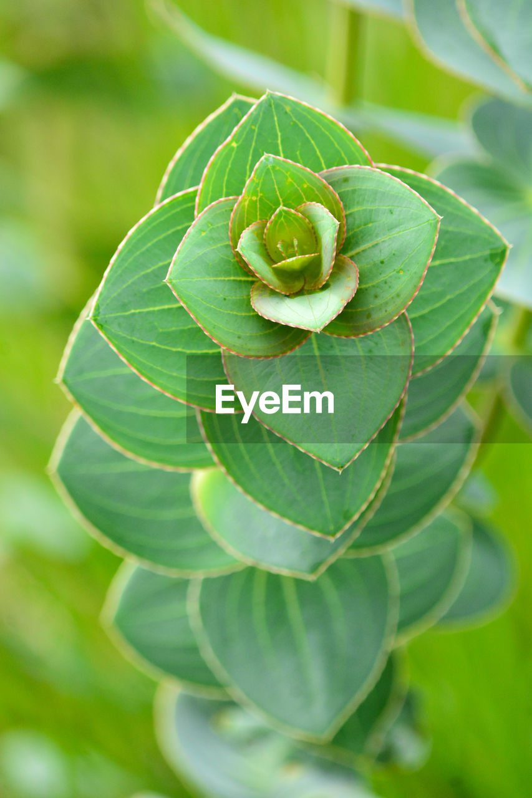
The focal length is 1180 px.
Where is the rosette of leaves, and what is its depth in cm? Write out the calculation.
Position in the image: (283, 490)
Opposite edges: (278, 792), (287, 97)
Apparent size = sqrt((287 - 278)**2 + (792 - 97)**2) = 695 px
Real size ~ 15.0 cm
Distance = focal length * real size / apparent size = 1180 * 15.0 / 695 = 25.5 cm
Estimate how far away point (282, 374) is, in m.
0.241
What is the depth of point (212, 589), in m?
0.332
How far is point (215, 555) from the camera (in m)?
0.318
